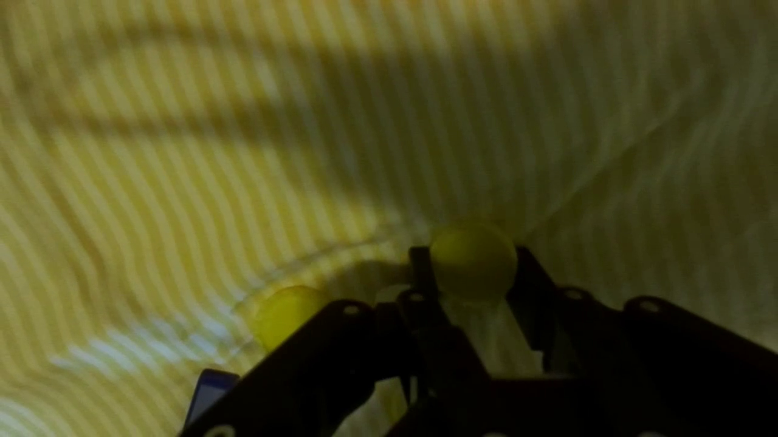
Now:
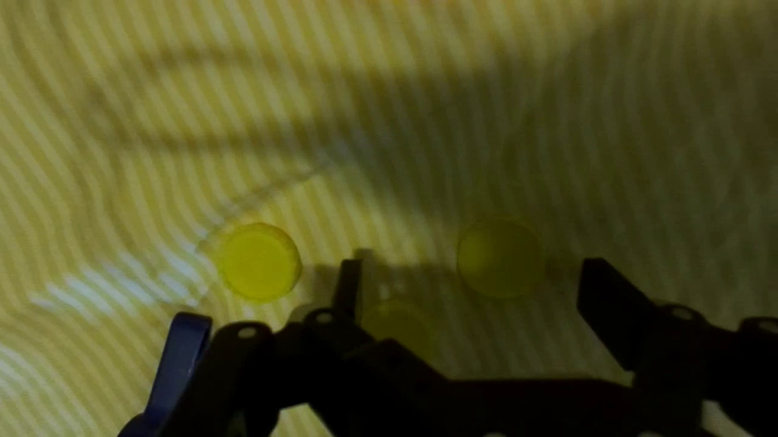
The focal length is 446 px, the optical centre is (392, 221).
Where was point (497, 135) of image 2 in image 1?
[551, 215]
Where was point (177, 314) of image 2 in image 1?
[204, 371]
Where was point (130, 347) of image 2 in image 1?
[151, 403]
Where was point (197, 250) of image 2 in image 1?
[232, 311]
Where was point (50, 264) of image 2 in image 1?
[73, 323]
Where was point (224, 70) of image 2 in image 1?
[276, 136]
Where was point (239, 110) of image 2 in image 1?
[289, 176]
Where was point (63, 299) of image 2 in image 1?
[84, 358]
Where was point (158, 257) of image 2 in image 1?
[191, 318]
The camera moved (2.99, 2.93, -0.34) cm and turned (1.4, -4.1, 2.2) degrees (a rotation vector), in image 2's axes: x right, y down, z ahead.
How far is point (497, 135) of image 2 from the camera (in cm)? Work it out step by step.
In image 1: (551, 215)
Lens distortion: small
Corrected for the turn = (551, 215) rotated by (-1.4, 4.1, -2.2) degrees = (588, 219)
Shift in x = 588 - 497 = 91 px
Pixels from centre = 588 - 392 = 196 px
Depth = (focal length * move right - pixels from centre * move ahead) / shift = (446 * 2.99 - 196 * (-0.34)) / 91 = (1333.54 - (-66.64)) / 91 = 1400.18 / 91 = 15.4 cm
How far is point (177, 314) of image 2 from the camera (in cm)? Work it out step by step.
In image 1: (204, 371)
Lens distortion: small
Corrected for the turn = (204, 371) rotated by (-1.4, 4.1, -2.2) degrees = (245, 385)
Shift in y = 385 - 314 = 71 px
Pixels from centre = 385 - 221 = 164 px
Depth = (focal length * move down - pixels from centre * move ahead) / shift = (446 * 2.93 - 164 * (-0.34)) / 71 = (1306.78 - (-55.76)) / 71 = 1362.54 / 71 = 19.2 cm
